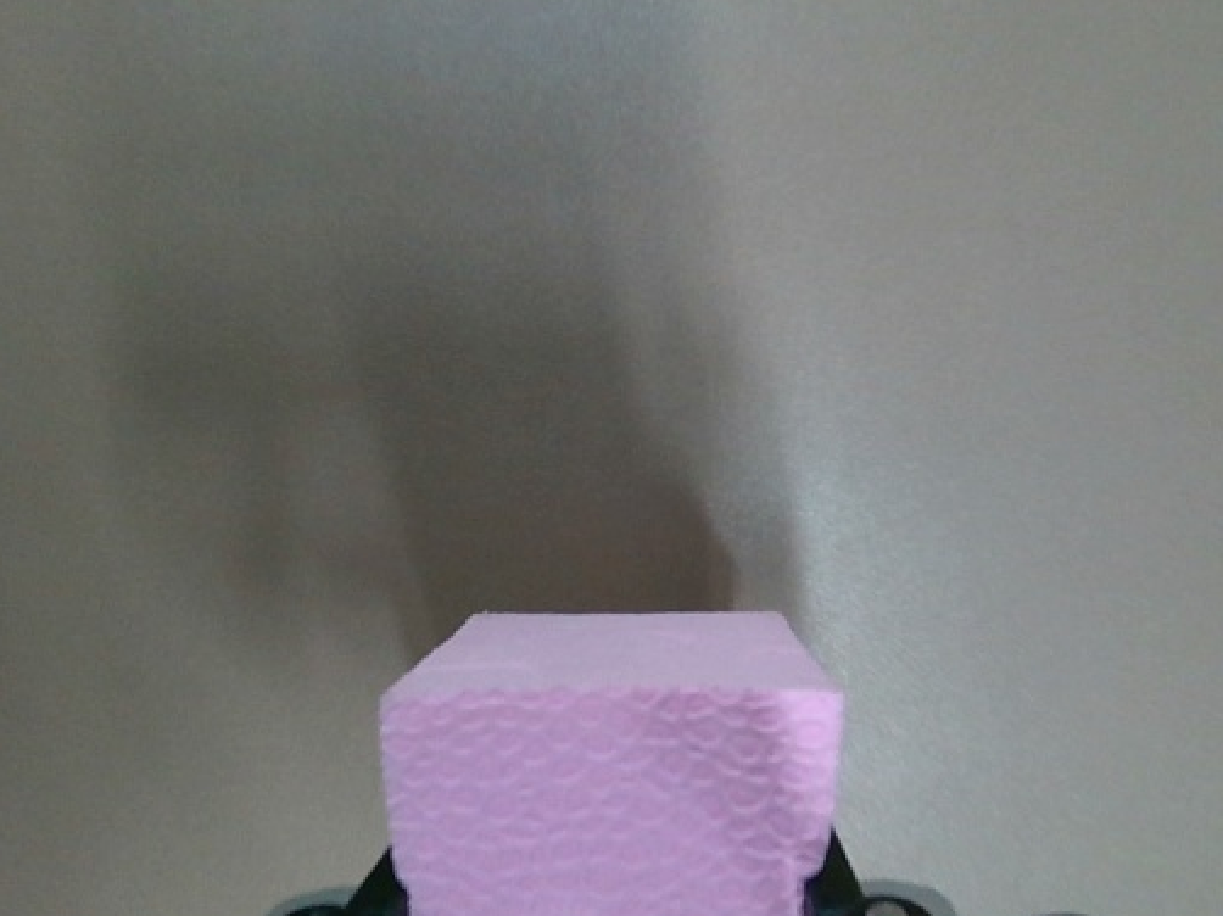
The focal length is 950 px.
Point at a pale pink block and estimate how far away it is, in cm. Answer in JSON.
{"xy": [612, 783], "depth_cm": 12.3}
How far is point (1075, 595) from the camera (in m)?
0.217
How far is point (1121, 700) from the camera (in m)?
0.219
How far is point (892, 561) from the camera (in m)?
0.214
